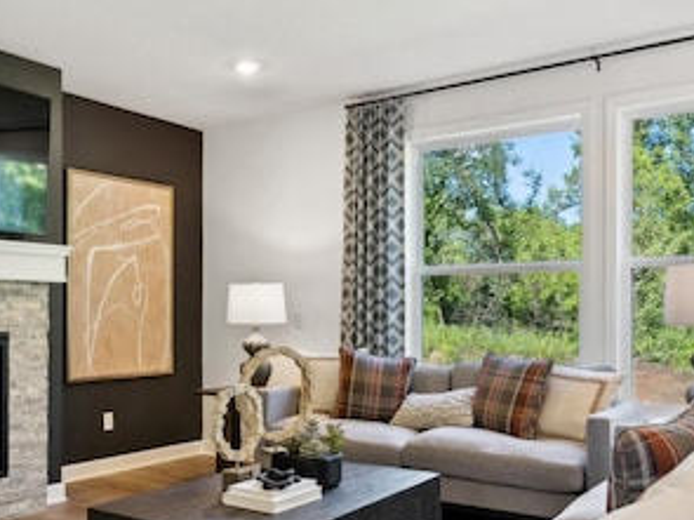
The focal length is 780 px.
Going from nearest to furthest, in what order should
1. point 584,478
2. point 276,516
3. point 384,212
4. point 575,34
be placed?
point 276,516 → point 584,478 → point 575,34 → point 384,212

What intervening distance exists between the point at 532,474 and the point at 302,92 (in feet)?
9.51

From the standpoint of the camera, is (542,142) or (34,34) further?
(542,142)

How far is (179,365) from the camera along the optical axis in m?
5.79

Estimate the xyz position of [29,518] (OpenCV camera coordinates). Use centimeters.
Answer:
(-174, 142, 401)

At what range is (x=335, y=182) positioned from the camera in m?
5.47

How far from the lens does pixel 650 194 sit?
448 centimetres

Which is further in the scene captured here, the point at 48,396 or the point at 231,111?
the point at 231,111

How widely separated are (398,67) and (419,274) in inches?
51.8

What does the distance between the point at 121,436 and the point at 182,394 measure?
0.69 m

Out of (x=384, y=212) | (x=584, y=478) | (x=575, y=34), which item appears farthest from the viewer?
(x=384, y=212)

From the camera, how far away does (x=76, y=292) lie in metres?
4.92

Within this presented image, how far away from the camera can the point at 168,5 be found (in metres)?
3.74

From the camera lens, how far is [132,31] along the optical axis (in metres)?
4.05

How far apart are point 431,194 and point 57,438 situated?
111 inches

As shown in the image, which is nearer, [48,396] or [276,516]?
[276,516]

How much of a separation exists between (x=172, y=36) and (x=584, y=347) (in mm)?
2838

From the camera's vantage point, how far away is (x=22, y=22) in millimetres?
3886

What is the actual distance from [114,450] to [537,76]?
3.62m

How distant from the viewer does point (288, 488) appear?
2.62 m

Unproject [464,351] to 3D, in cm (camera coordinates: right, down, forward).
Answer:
(74, 60, 502)

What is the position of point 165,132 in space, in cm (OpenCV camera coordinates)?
(-136, -93, 581)

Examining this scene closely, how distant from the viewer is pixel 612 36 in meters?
4.30
